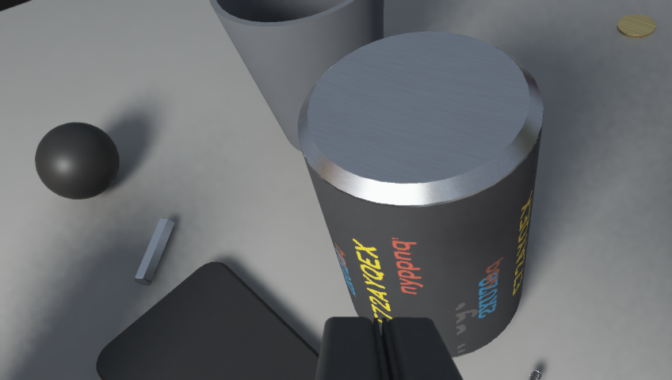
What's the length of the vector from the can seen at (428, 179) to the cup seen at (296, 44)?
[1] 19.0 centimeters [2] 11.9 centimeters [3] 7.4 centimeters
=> 2
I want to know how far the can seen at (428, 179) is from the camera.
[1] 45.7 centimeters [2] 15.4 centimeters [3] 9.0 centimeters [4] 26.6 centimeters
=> 2
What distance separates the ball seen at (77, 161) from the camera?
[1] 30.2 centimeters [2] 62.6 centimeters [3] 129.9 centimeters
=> 1
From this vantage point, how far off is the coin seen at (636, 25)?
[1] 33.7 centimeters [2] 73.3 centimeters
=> 1
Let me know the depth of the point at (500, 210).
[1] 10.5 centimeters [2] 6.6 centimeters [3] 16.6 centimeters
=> 3
